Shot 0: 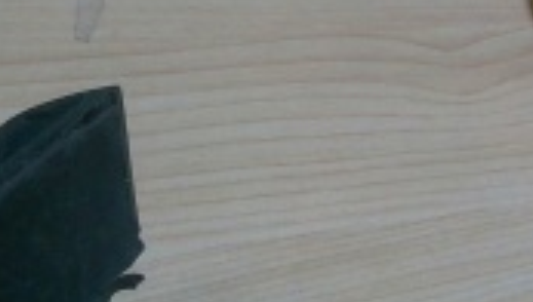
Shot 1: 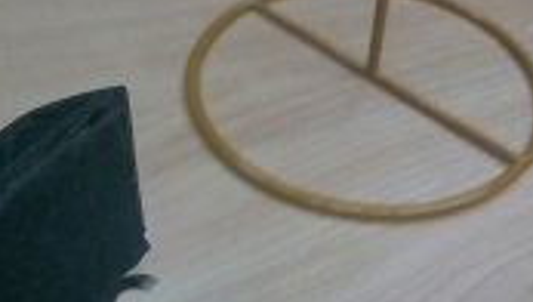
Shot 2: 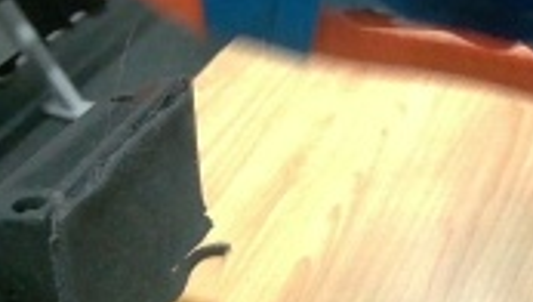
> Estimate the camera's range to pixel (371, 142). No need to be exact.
The depth is 545 mm.
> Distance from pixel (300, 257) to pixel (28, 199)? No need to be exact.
About 421 mm.
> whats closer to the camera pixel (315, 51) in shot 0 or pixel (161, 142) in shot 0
Going with pixel (161, 142) in shot 0.
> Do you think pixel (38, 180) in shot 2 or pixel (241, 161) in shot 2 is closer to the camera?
That would be pixel (38, 180) in shot 2.
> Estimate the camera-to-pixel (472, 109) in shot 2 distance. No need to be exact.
About 527 mm from the camera.
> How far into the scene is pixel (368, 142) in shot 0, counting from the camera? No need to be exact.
191 mm, roughly.
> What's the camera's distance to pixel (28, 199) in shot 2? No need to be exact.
The camera is 76 mm from pixel (28, 199) in shot 2.
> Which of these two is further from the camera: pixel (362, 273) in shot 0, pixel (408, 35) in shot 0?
Pixel (408, 35) in shot 0 is the more distant one.
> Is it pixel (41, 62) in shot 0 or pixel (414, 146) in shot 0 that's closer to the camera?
Pixel (414, 146) in shot 0, I think.
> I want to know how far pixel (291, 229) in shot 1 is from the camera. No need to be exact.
The depth is 241 mm.
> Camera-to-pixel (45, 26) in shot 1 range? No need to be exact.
Depth: 324 mm.
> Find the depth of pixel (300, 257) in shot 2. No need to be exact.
Close to 488 mm.
